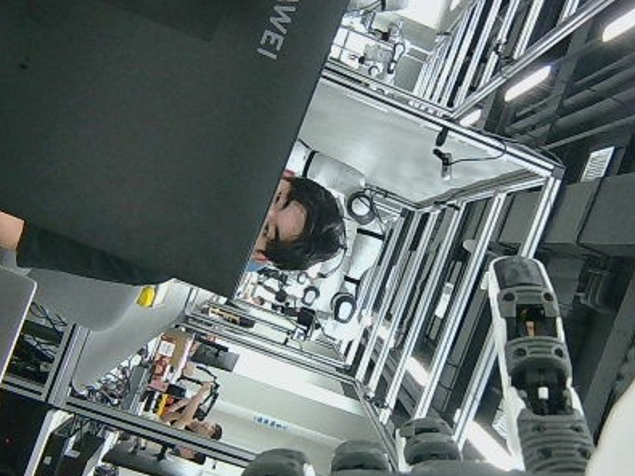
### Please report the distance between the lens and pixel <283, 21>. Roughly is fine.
68 centimetres, roughly.

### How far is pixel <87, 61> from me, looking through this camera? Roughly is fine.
Around 69 centimetres.

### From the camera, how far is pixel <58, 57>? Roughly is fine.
That's 70 centimetres.

